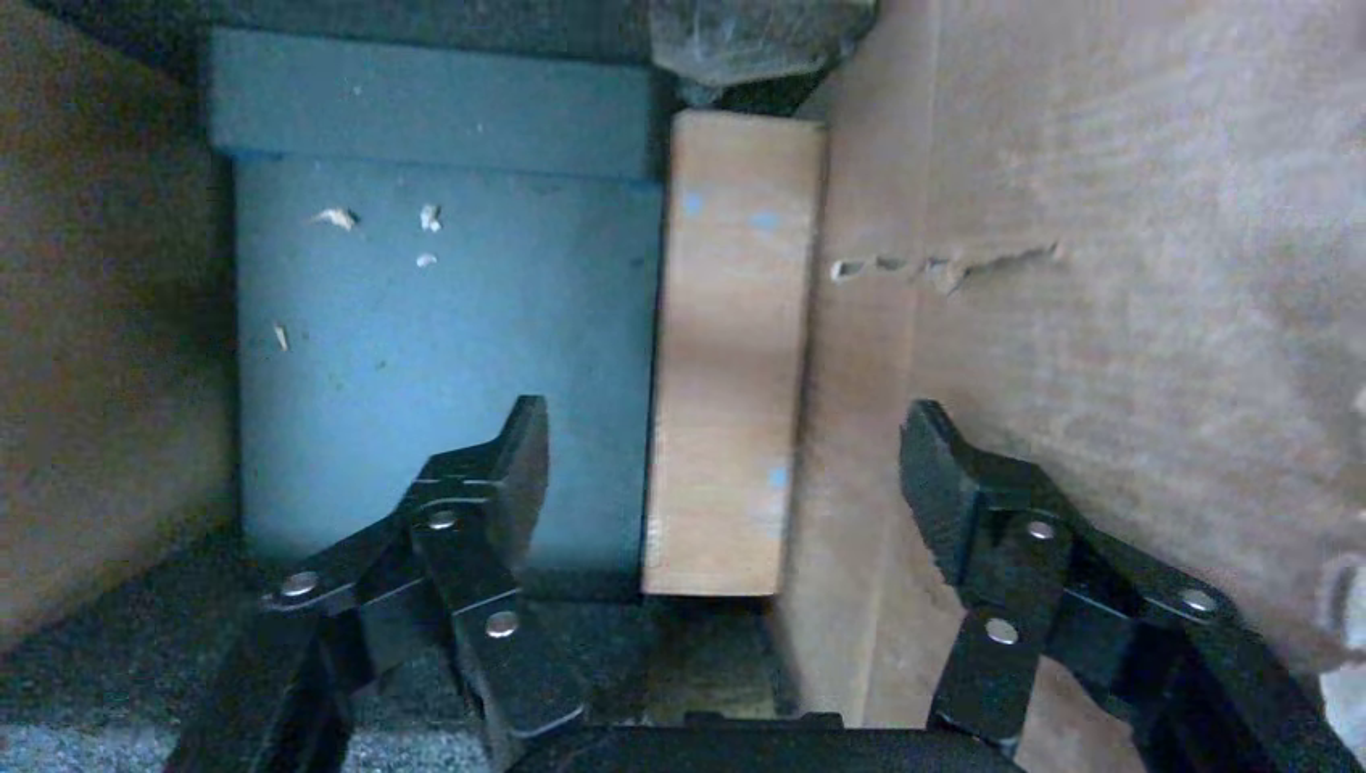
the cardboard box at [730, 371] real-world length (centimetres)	18
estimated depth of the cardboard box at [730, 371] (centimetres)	25
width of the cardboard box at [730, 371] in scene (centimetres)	5
